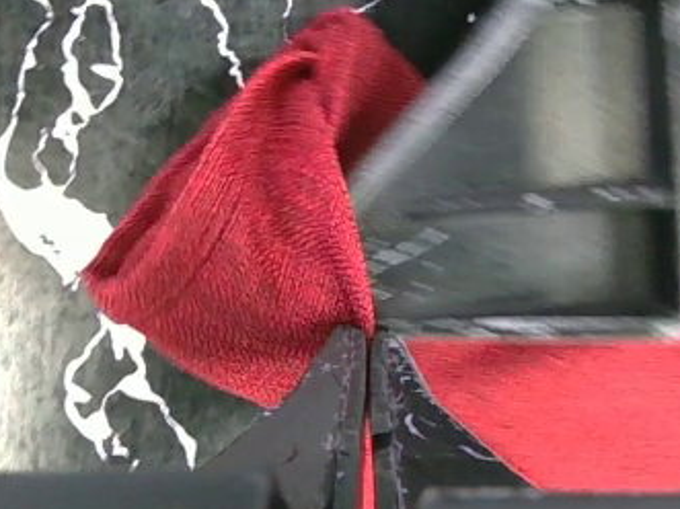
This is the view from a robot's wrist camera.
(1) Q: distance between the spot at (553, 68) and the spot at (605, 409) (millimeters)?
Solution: Estimated: 87 mm.
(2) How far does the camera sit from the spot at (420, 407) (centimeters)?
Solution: About 10.4 cm.
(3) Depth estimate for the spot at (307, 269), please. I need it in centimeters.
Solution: Maybe 14.8 cm.
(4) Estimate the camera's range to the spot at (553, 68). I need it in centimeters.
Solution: Close to 13.4 cm.
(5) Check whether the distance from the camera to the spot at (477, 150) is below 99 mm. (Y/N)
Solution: N.
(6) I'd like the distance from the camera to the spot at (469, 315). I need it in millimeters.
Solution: 145 mm or so.
